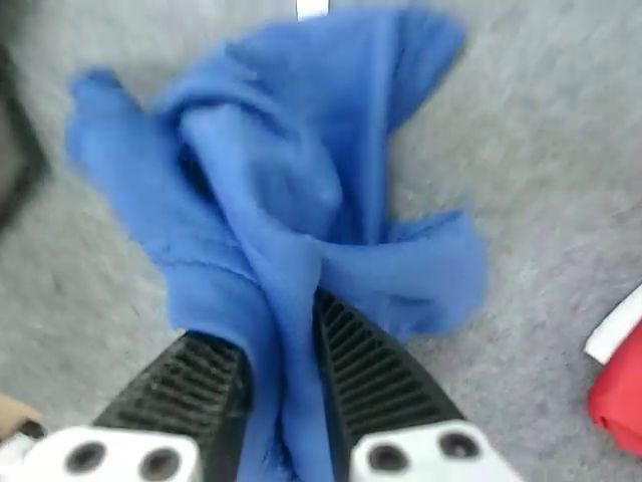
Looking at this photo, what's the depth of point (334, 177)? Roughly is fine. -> Maybe 18 centimeters.
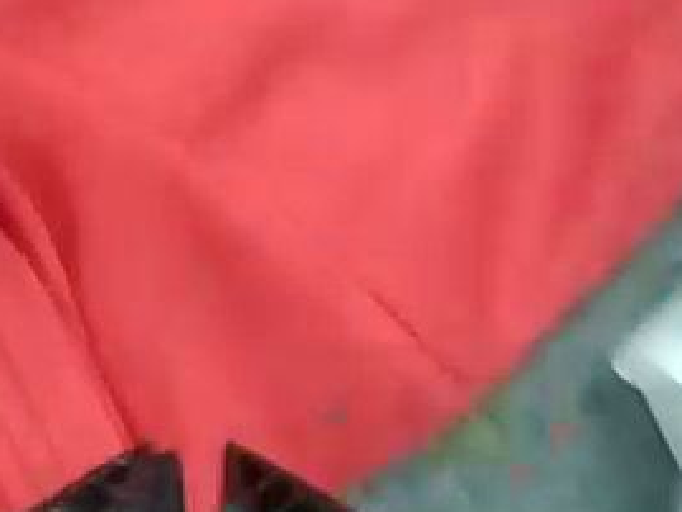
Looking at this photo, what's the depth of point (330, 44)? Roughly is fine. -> Maybe 20 centimeters.
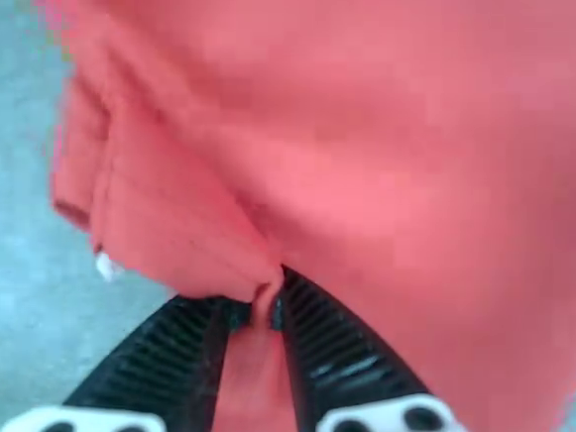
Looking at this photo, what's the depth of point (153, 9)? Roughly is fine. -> Maybe 11 centimeters.
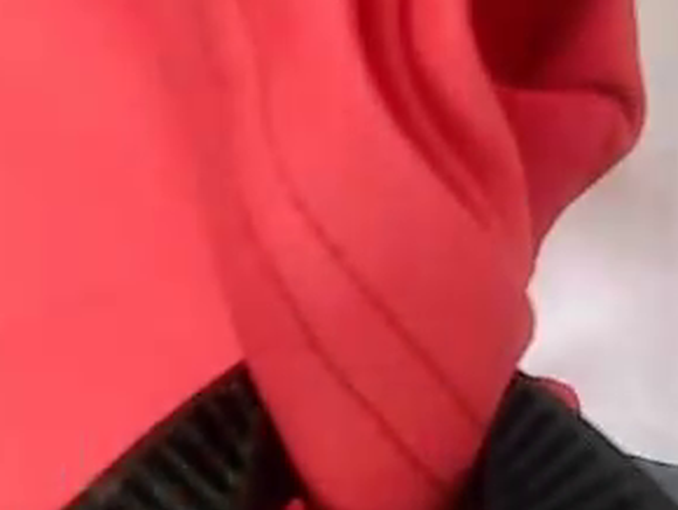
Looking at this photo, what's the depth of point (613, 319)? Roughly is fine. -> Maybe 21 centimeters.
